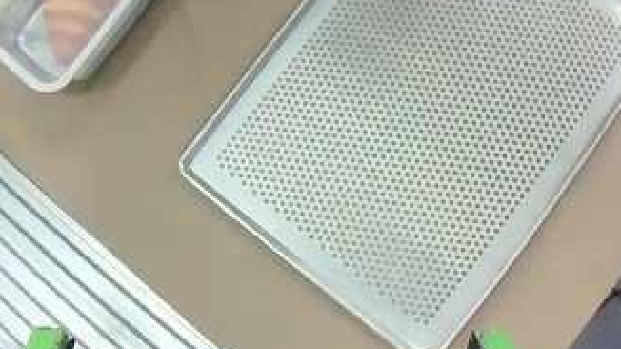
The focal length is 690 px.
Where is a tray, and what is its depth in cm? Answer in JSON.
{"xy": [429, 102], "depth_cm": 64.1}
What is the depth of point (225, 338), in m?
0.649
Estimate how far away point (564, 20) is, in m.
0.626
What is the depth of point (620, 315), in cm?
137.8
